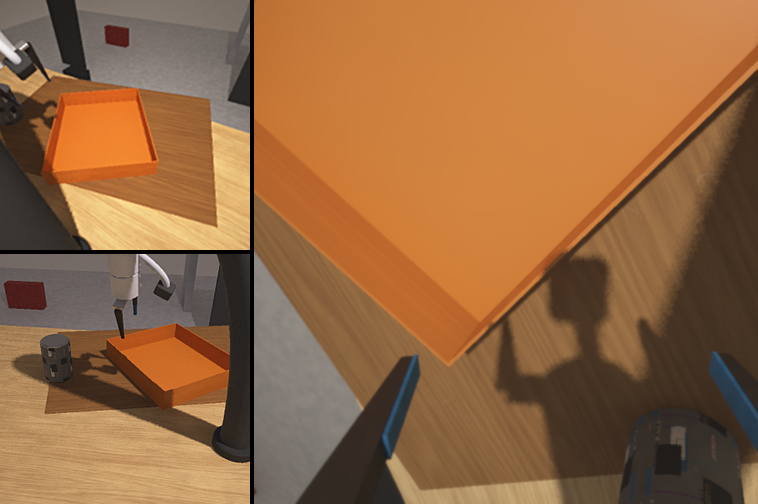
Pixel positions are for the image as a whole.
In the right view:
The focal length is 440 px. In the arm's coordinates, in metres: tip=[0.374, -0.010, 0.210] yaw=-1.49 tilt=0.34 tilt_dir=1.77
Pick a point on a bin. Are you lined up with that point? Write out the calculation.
Bin: pixel (461, 128)
Going straight down, the gripper lands at: (631, 197)
Offset right in the picture ≈ -0.105 m
Offset up in the picture ≈ 0.036 m
Picture right, in the arm's axes = (cos(yaw), sin(yaw)) = (cos(-1.49), sin(-1.49)) = (0.081, -0.997)
Picture up, in the arm's axes = (-sin(yaw), cos(yaw)) = (0.997, 0.081)
Move = offset right × picture right + offset up × picture up = -0.105 × (0.081, -0.997) + 0.036 × (0.997, 0.081) = (0.027, 0.108) m
Target = tip + move = (0.374, -0.010) + (0.027, 0.108) = (0.401, 0.098) m
Length of the move = √(0.027² + 0.108²) = 0.111 m
Lined up (within 0.02 m)? 0.111 ≥ 0.02, so no
